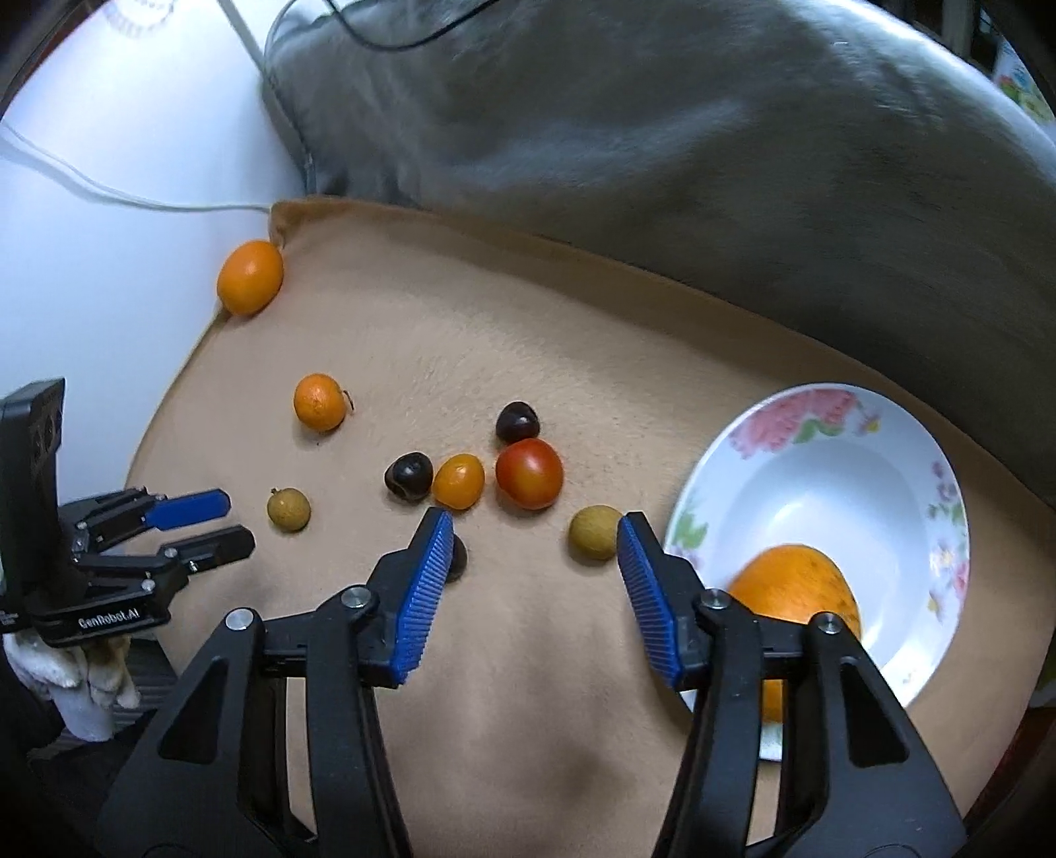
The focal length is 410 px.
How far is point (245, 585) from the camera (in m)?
0.210
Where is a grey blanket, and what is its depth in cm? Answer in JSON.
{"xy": [804, 162], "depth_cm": 10.2}
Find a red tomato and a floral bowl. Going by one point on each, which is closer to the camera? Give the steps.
Red tomato: pixel (529, 472), depth: about 18.2 cm
Floral bowl: pixel (833, 468), depth: about 16.1 cm
Depths: 16.1 < 18.2
Closer to the camera: floral bowl
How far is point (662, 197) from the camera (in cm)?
15.5
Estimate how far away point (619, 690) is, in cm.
15.5
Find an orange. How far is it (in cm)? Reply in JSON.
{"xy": [251, 275], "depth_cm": 28.4}
